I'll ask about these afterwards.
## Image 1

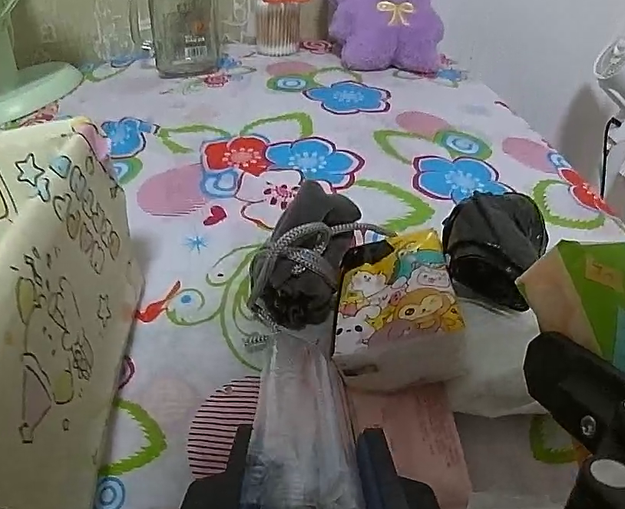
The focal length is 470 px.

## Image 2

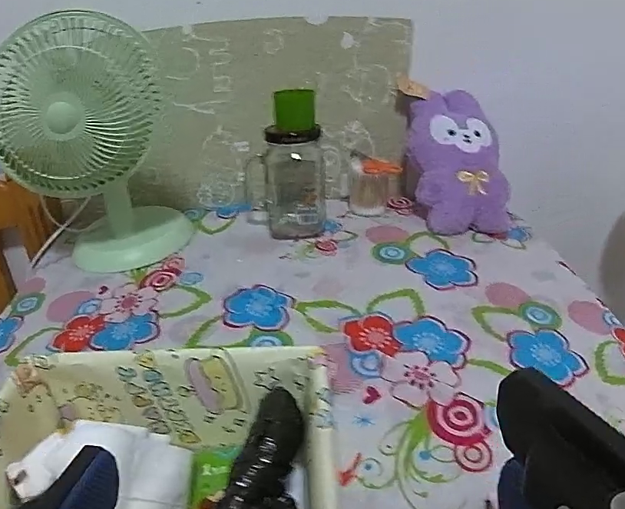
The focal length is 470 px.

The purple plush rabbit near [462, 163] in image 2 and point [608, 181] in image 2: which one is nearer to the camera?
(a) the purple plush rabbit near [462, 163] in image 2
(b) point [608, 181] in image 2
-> (a)
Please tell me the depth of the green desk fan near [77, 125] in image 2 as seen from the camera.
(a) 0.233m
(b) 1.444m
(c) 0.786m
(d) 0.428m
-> (d)
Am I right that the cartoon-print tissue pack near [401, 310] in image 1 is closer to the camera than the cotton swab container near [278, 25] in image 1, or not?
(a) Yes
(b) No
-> (a)
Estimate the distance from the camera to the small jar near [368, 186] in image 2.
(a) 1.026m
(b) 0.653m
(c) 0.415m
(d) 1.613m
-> (b)
